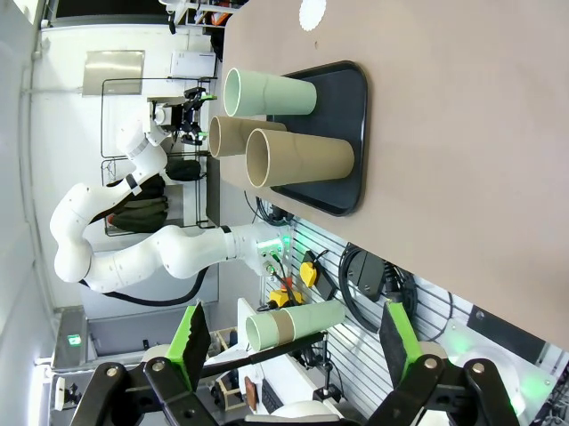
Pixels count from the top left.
How far is it from the coaster near column 313, row 13 over to the tray near column 343, row 199?
A) 23.8 cm B) 38.0 cm C) 60.7 cm D) 97.0 cm
B) 38.0 cm
What distance separates the tray near column 343, row 199 from the camera?
A) 241.2 cm B) 114.3 cm C) 25.7 cm D) 54.2 cm
D) 54.2 cm
Now find how far the surface at column 221, row 259 is from the cups near column 299, row 165.
A) 232.6 cm B) 61.0 cm C) 95.3 cm D) 148.9 cm
B) 61.0 cm
Looking at this photo, is the cups near column 299, row 165 farther from the camera than the coaster near column 313, row 13?
A) No B) Yes
A) No
I want to know how far the surface at column 519, row 361 is from the camera.
A) 22.7 cm B) 36.8 cm C) 59.5 cm D) 96.3 cm
B) 36.8 cm
